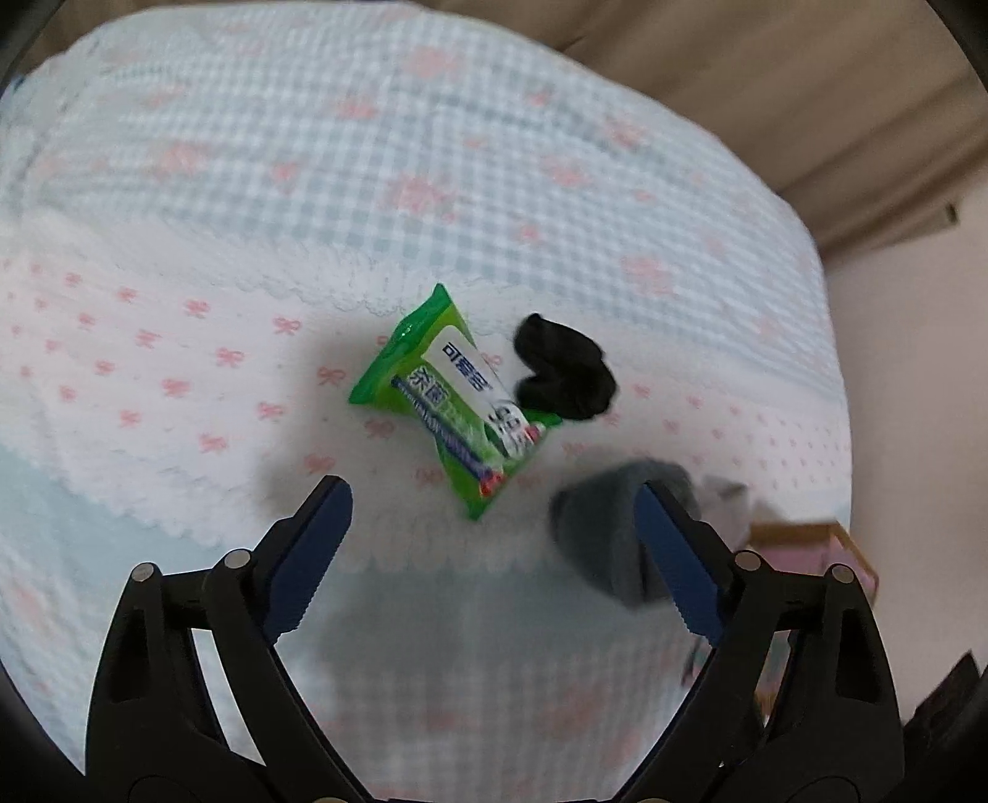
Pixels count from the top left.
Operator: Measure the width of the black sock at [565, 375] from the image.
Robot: about 6.5 centimetres
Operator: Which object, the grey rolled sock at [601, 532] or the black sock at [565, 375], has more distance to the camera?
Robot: the black sock
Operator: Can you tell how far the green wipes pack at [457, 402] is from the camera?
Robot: about 18.2 centimetres
